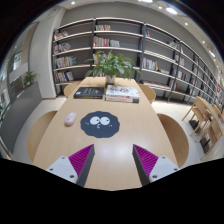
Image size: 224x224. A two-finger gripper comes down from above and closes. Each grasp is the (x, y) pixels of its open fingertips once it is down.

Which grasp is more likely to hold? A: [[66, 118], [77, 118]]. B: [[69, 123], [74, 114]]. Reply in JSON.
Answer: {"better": "A", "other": "finger_hits_object"}

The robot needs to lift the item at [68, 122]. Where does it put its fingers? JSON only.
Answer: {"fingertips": [[64, 123], [73, 124]]}

